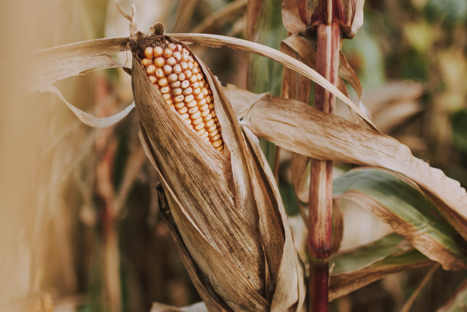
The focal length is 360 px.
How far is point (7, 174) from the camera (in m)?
0.170
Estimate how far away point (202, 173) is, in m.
0.228
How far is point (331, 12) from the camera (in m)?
0.236
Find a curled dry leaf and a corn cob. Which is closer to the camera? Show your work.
Curled dry leaf: pixel (274, 56), depth ≈ 23.4 cm
Corn cob: pixel (184, 88), depth ≈ 20.9 cm
Comparison: 20.9 < 23.4
Closer: corn cob
